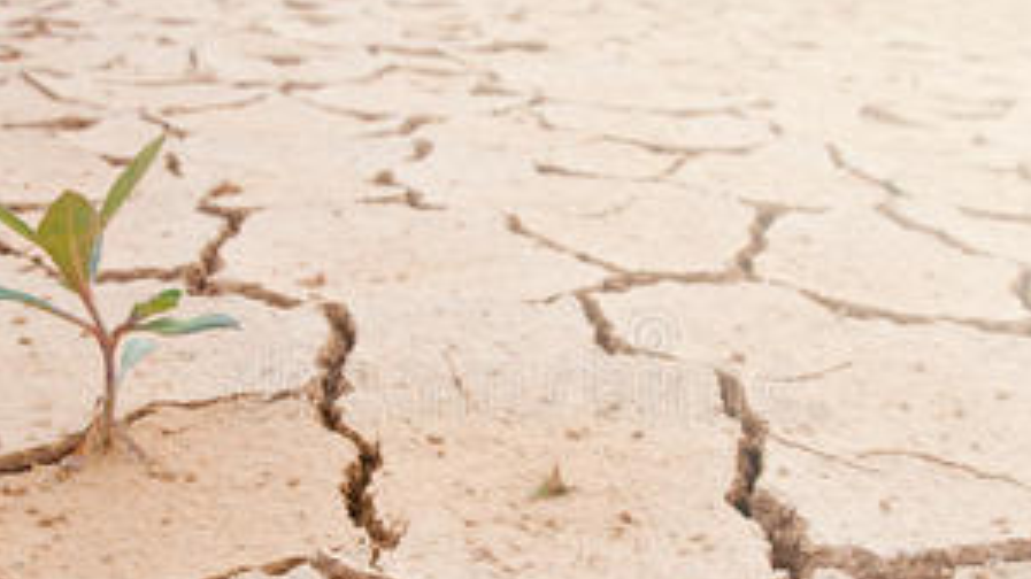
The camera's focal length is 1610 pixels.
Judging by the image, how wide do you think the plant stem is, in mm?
3 millimetres.
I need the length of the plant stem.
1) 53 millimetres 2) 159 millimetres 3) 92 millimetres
1) 53 millimetres
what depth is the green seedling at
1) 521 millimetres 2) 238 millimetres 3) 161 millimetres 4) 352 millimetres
1) 521 millimetres
